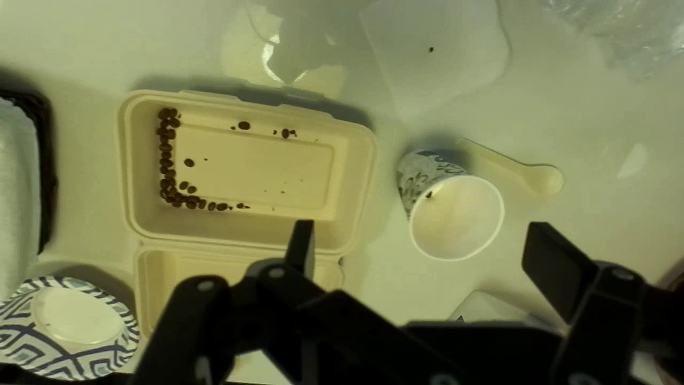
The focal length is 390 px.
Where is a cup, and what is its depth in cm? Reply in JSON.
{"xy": [455, 219], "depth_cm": 41.3}
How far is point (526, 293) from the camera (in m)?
0.553
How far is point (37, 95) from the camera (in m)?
0.371
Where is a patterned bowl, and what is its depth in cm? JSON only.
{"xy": [75, 326], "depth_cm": 47.8}
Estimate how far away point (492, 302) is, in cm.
54.2
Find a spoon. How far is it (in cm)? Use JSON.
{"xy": [529, 174], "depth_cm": 46.6}
